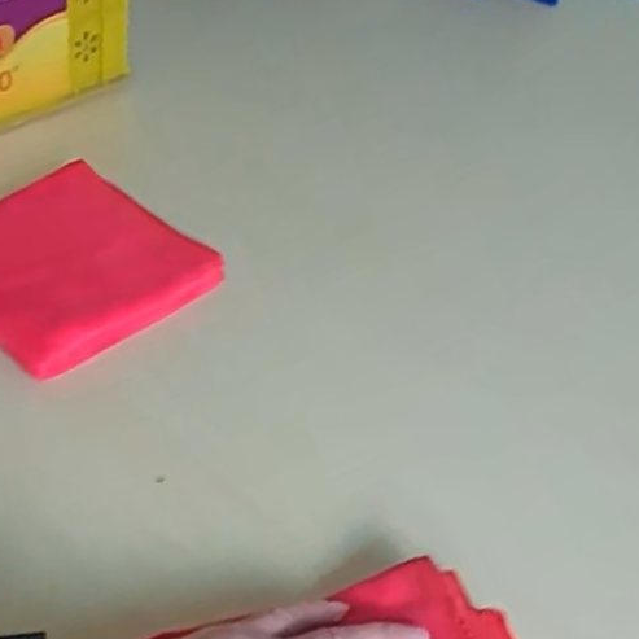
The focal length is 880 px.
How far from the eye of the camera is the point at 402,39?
1304 mm

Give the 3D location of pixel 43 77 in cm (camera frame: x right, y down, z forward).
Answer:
(-27.0, -23.7, 83.4)

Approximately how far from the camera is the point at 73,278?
1.964 feet

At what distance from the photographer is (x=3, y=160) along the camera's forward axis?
0.829 m

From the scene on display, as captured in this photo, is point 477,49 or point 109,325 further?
point 477,49

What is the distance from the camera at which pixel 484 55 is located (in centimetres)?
129.2

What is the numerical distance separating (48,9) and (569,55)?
2.559ft

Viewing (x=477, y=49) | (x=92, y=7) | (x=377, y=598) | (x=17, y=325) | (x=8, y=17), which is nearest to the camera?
(x=377, y=598)

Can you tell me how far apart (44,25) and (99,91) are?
109mm

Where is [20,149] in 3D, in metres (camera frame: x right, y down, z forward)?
(-0.294, -0.167, 0.841)

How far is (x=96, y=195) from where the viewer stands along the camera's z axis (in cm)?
68.7

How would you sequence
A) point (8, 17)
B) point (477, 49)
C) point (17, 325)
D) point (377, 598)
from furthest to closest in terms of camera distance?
point (477, 49), point (8, 17), point (17, 325), point (377, 598)

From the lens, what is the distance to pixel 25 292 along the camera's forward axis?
0.582m

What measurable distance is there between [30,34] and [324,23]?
1.916ft

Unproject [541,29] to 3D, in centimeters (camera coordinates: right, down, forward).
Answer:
(33.1, -43.5, 131.3)

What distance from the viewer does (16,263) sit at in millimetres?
611

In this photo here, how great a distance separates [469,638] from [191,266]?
317 mm

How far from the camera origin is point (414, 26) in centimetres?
132.1

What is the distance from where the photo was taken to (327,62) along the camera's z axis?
1235 mm

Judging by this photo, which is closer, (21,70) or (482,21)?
(21,70)

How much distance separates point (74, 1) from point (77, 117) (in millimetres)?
115

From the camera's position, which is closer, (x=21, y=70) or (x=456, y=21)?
(x=21, y=70)

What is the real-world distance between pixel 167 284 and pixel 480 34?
34.92 inches
